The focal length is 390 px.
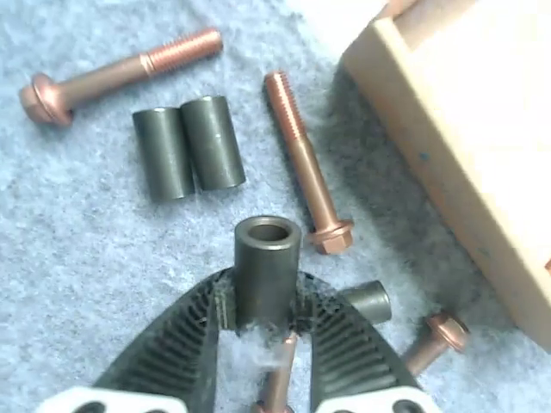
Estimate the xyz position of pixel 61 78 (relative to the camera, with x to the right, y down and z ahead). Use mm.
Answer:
(-87, -50, 151)

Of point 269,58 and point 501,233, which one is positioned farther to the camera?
point 269,58

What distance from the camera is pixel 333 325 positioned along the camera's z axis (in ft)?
0.313

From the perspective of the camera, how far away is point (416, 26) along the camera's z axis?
150 millimetres

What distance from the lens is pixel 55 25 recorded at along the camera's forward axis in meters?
0.147

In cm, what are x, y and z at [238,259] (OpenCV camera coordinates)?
(-1.2, 1.4, 10.3)

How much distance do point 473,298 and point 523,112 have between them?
0.083 metres

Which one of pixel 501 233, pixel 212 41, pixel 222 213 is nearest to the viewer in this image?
pixel 501 233

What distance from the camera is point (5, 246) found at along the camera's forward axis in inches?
6.42

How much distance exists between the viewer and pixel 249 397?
0.595 feet

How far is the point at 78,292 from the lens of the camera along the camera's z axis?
0.169 m

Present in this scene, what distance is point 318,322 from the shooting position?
9.7 cm

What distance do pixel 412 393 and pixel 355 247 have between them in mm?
97

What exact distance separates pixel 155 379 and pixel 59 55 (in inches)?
5.18

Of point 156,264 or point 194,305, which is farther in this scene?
point 156,264

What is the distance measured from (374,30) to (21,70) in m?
0.133

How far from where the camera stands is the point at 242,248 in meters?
0.100

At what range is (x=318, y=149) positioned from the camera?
0.527 feet

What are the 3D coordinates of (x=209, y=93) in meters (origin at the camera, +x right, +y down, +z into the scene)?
(-0.030, -0.045, 0.154)

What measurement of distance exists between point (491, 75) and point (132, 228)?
15.9 cm

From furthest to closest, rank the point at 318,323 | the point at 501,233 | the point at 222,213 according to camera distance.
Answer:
the point at 222,213, the point at 501,233, the point at 318,323

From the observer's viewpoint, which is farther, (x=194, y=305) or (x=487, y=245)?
(x=487, y=245)

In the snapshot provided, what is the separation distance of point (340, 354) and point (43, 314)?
145mm
